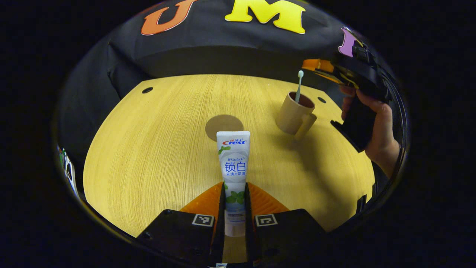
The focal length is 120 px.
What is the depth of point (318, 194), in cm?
17.7
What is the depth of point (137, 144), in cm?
20.5
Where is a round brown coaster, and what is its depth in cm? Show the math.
Position in the image: (221, 124)
Endpoints: (205, 132), (239, 119)
Size in the image = √((239 − 205)² + (132 − 119)²) = 36 px
Physical size ≈ 8.5 cm
Depth = focal length × physical size ÷ size in the image = 120 × 8.5 ÷ 36 = 28.3 cm
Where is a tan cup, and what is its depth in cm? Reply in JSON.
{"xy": [293, 115], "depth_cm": 23.1}
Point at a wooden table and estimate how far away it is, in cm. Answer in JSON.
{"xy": [156, 149], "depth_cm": 20.7}
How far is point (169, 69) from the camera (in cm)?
39.7
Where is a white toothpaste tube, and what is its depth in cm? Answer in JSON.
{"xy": [233, 160], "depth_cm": 11.9}
